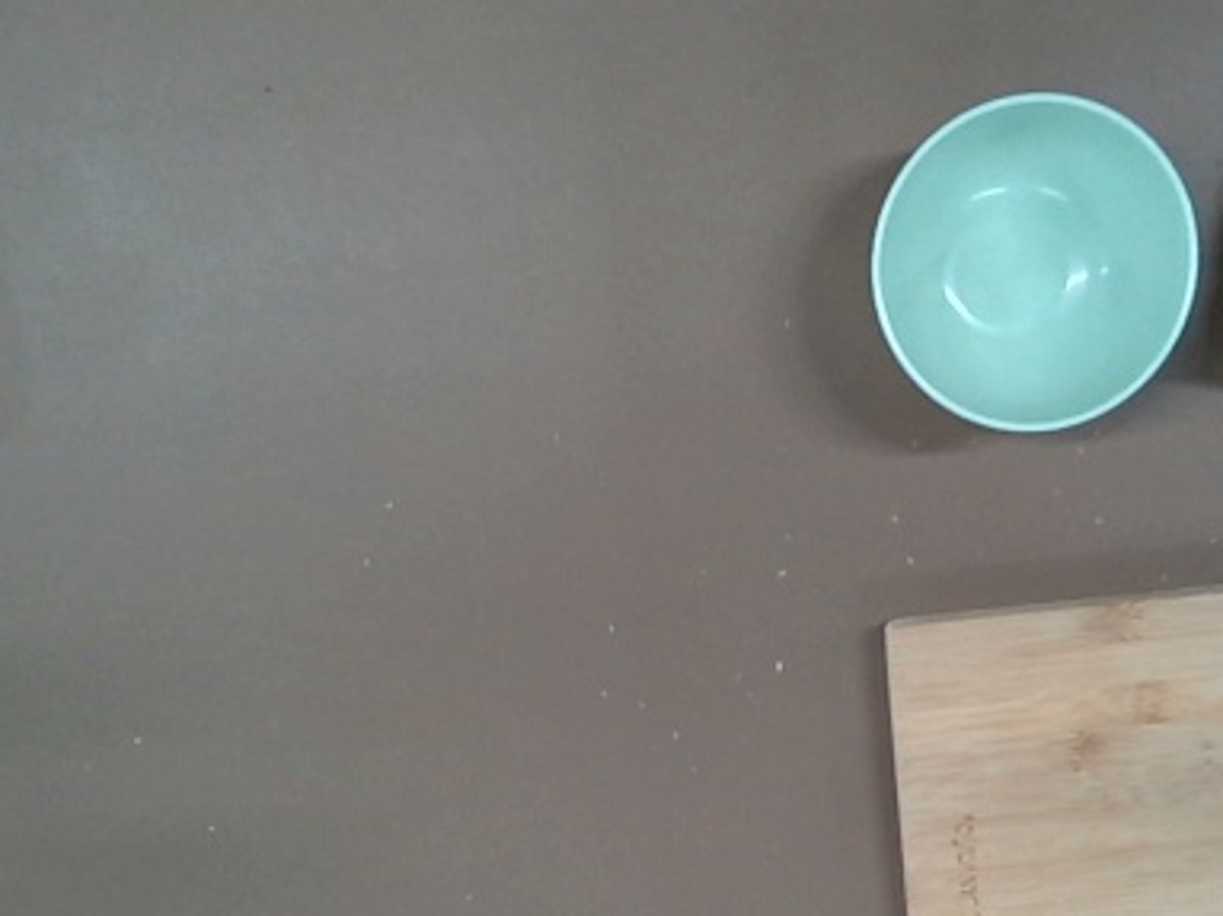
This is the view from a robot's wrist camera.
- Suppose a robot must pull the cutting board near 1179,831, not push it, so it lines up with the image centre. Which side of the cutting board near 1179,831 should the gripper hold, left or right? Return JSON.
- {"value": "left"}
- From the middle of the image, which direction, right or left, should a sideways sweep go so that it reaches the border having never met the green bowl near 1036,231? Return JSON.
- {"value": "left"}
